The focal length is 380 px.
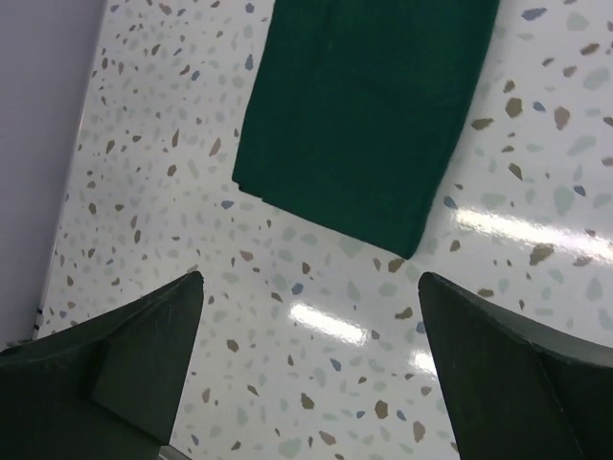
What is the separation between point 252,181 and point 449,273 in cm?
24.7

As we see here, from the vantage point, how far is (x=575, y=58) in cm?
33.3

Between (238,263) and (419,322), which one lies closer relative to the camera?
(419,322)

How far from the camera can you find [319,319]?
42.4 cm

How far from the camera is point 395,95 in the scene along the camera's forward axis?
37.2cm

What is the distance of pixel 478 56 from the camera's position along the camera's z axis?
0.346 m

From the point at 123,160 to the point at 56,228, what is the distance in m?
0.196

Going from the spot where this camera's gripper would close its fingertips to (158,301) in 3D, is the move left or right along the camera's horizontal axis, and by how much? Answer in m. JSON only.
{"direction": "left", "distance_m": 0.044}

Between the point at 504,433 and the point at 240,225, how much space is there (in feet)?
1.369

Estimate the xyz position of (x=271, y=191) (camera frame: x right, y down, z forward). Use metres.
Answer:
(-0.050, -0.053, 0.445)

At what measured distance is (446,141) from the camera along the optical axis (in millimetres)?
353

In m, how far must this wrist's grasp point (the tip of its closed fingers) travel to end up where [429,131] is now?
0.265

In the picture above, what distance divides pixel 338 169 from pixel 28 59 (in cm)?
53.1

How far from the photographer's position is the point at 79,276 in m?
0.603

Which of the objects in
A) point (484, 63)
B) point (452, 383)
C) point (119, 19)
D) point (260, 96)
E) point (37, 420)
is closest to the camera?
point (37, 420)

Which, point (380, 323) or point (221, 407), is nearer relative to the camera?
point (380, 323)

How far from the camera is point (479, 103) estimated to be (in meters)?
0.364

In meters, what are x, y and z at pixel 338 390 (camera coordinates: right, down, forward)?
(0.027, 0.169, 0.411)

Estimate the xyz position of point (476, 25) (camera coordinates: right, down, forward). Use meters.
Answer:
(0.151, -0.197, 0.348)

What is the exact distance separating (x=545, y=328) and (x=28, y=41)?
0.751m

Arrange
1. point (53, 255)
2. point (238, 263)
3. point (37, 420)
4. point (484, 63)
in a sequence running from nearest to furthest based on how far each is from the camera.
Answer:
point (37, 420) → point (484, 63) → point (238, 263) → point (53, 255)

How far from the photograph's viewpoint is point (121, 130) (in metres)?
0.576

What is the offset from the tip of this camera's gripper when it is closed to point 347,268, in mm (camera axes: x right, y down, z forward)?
(37, 18, 265)

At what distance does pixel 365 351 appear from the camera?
40.0 cm

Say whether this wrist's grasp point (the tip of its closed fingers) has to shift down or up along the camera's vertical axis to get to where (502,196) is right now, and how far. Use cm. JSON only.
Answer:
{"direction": "up", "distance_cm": 5.5}

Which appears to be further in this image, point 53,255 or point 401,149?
point 53,255

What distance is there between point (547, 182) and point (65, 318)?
0.703m
